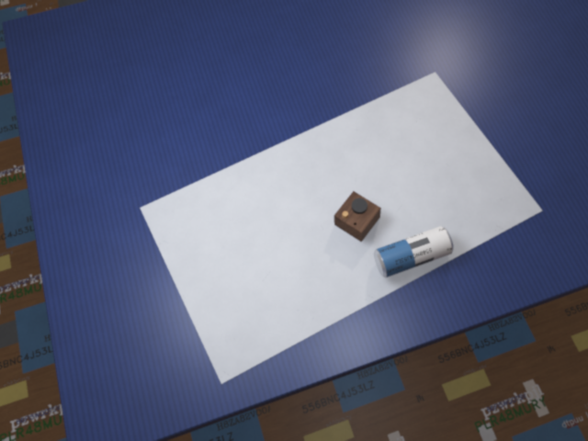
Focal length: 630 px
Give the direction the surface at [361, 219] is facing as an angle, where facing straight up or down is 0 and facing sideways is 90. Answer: around 2°
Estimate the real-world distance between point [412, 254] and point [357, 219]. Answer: around 12.0cm
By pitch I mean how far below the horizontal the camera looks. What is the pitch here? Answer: around 64°
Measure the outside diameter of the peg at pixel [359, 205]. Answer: around 2.9cm
